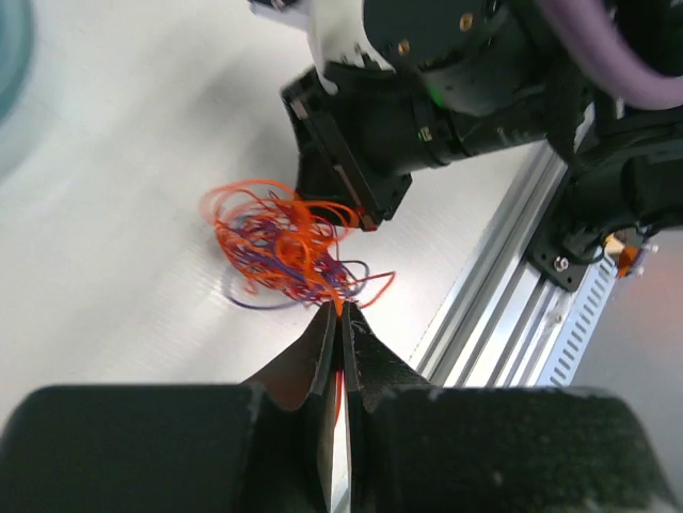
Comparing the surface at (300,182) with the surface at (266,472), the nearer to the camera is the surface at (266,472).
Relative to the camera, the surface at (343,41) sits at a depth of 209 mm.
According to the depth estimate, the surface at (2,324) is 269 mm from the camera.
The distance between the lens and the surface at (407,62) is 142 mm.
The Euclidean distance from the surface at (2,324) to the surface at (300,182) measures 215 mm.
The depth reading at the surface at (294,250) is 287 mm.
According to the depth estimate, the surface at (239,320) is 320 mm from the camera.
